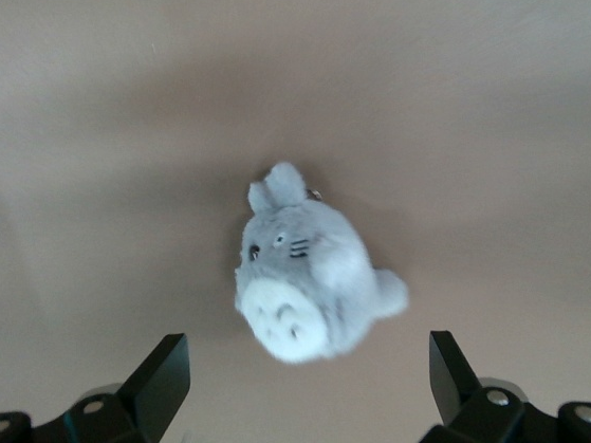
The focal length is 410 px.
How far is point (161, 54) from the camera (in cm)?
25.0
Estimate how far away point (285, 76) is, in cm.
24.7
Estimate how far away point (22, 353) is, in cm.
30.8
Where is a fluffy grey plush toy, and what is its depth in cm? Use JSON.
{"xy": [311, 295], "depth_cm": 19.1}
